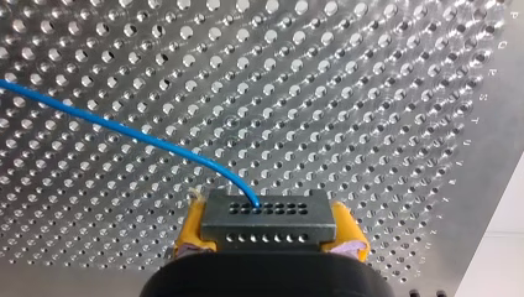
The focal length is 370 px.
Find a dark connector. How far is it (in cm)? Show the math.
Location: (268, 214)
Opposite edges: (200, 219), (334, 219)
Span in the image = 334 - 200 = 134 px
Physical span ≈ 4.1 cm
Distance = focal length × physical span / span in the image = 370 × 4.1 / 134 = 11.3 cm
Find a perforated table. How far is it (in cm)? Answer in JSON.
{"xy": [371, 93], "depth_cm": 28.6}
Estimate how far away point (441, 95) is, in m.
0.283
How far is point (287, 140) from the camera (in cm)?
31.0
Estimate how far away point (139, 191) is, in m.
0.345
